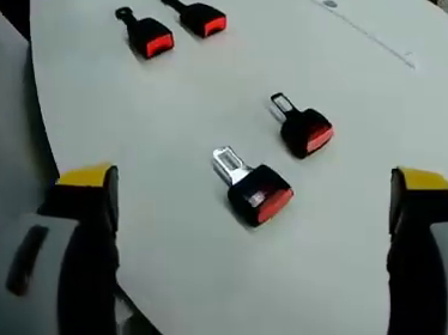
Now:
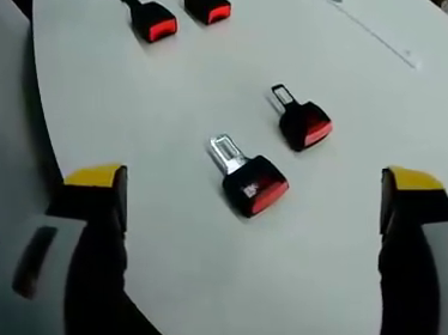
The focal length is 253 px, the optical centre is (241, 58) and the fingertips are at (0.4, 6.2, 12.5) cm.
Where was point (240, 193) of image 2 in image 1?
[245, 202]
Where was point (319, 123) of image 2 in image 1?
[320, 129]
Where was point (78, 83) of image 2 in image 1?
[78, 102]
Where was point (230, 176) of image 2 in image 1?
[235, 186]
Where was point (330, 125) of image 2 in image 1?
[331, 129]
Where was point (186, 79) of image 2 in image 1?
[185, 93]
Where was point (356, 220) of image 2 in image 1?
[364, 222]
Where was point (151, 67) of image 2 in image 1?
[149, 83]
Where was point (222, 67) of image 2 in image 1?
[220, 79]
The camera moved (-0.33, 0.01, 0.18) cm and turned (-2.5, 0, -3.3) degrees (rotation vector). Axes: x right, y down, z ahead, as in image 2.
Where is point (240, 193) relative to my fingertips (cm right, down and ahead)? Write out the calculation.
Same point in image 1: (245, 202)
Lens distortion: too large to triangulate
Depth ≈ 20.0 cm
Right of the camera ≈ -0.1 cm
Down from the camera ≈ 11.9 cm
From the fingertips = (right, down, depth) - fingertips = (-0.1, 11.9, 20.0) - (0.4, 6.2, 12.5) = (-0.5, 5.7, 7.5) cm
If I closed now, would that point be between the fingertips? no
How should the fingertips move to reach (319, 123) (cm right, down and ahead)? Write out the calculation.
Same point in image 1: (320, 129)
Lens distortion: small
With the camera's turn undone = (320, 129) rotated by (2.5, 0, 3.3) degrees = (315, 122)
Shift in x = 315 - 319 = -4 px, too small to triangulate
Depth ≈ 26.5 cm
Right of the camera ≈ 8.6 cm
Down from the camera ≈ 7.3 cm
From the fingertips = (right, down, depth) - fingertips = (8.6, 7.3, 26.5) - (0.4, 6.2, 12.5) = (8.2, 1.1, 14.0) cm
If I closed now, would that point be between the fingertips? no
